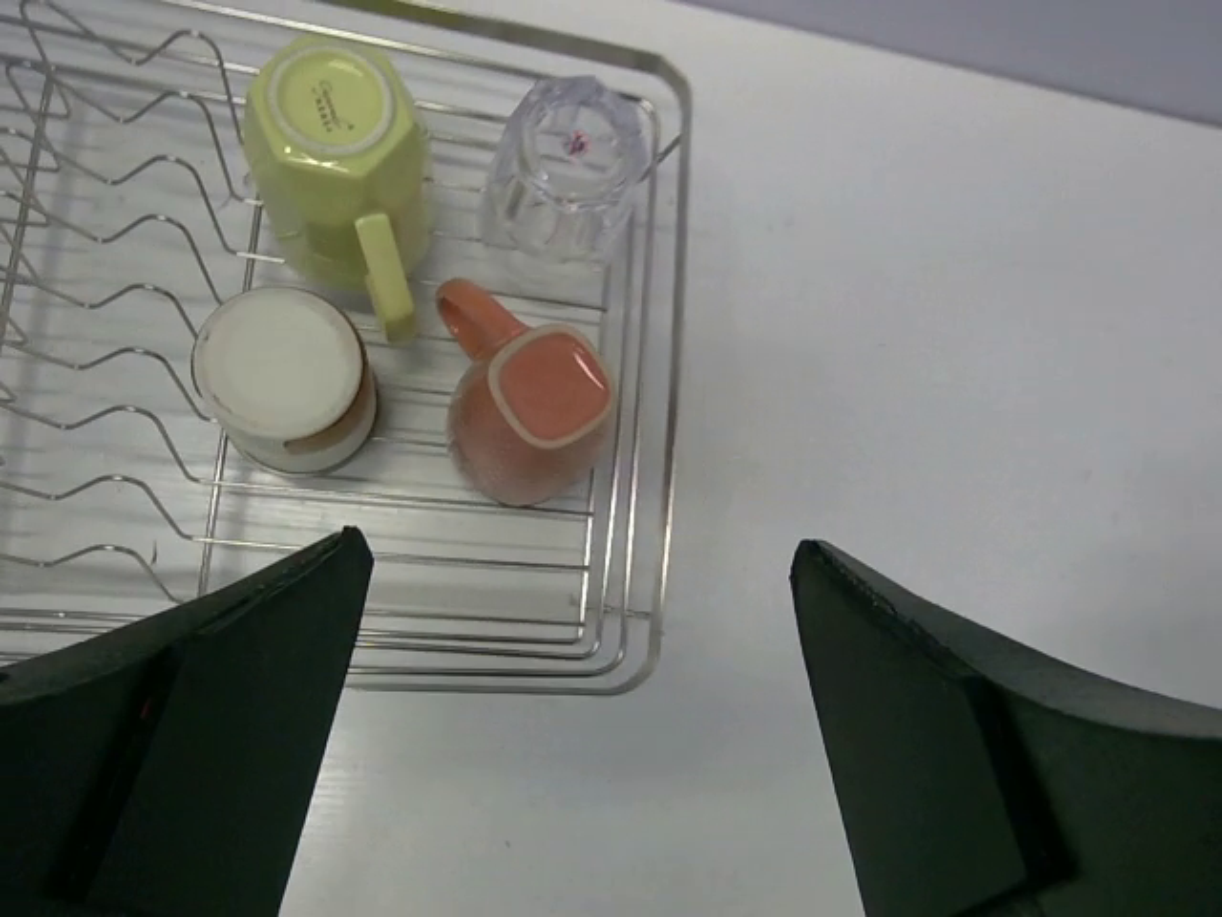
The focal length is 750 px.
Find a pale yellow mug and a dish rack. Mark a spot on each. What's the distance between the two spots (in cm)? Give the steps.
Pale yellow mug: at (333, 132), depth ≈ 29.6 cm
Dish rack: at (134, 228), depth ≈ 40.3 cm
Gap across the image ≈ 14.9 cm
Depth gap = 40.3 - 29.6 = 10.7 cm
Distance = sqrt(gap across the image^2 + depth gap^2) = sqrt(14.9^2 + 10.7^2) = 18.3 cm
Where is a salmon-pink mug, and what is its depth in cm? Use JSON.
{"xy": [531, 409], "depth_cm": 30.9}
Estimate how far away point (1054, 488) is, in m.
0.517
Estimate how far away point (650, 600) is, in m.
0.443
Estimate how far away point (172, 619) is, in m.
0.098
